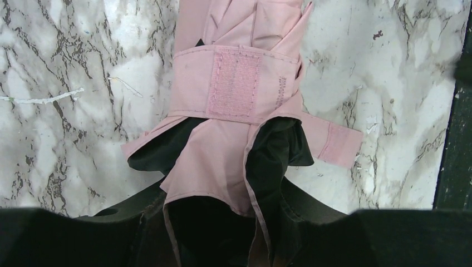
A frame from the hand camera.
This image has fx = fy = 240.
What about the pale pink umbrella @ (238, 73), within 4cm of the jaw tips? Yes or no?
No.
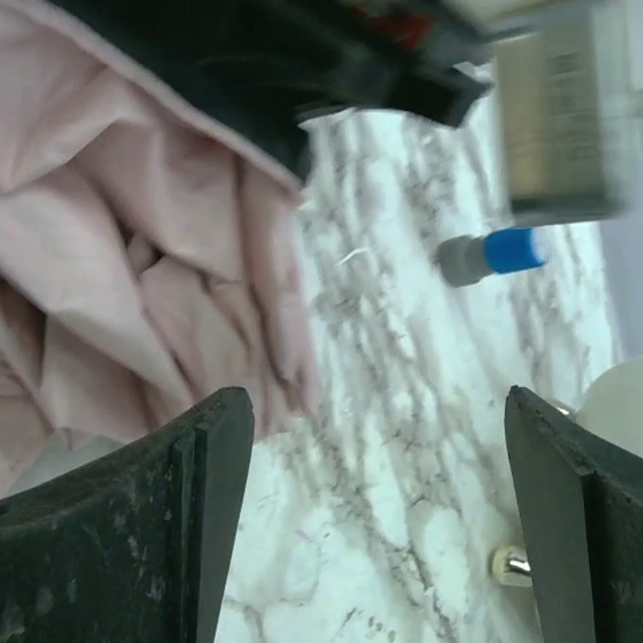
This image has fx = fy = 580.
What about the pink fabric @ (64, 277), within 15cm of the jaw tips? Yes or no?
Yes.
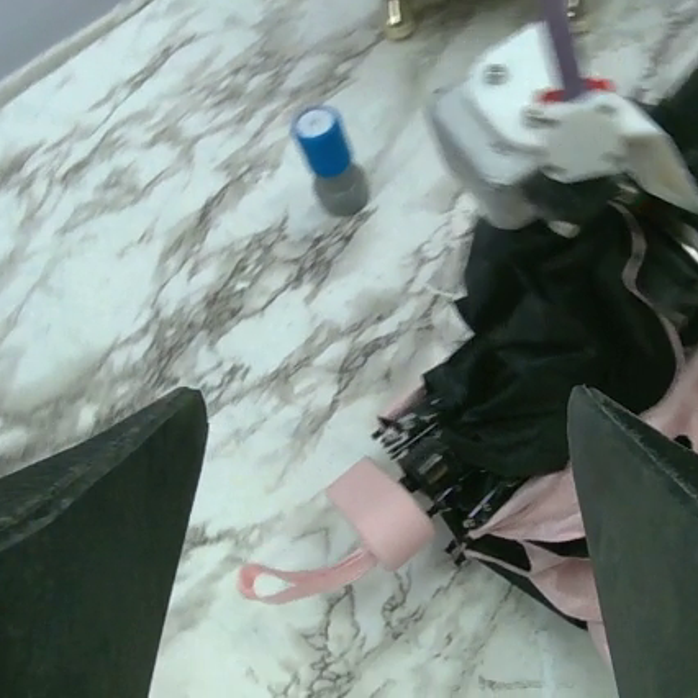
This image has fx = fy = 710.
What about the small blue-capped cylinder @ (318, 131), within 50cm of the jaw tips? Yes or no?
Yes.
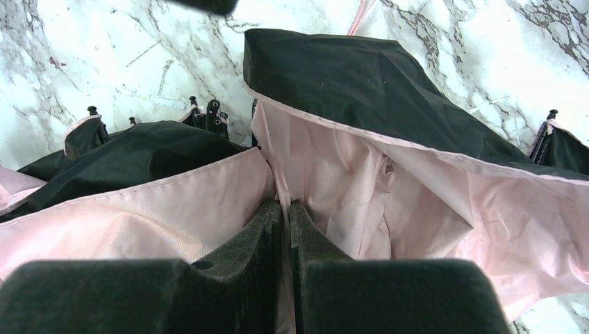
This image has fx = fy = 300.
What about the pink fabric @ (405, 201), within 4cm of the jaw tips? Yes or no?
No.
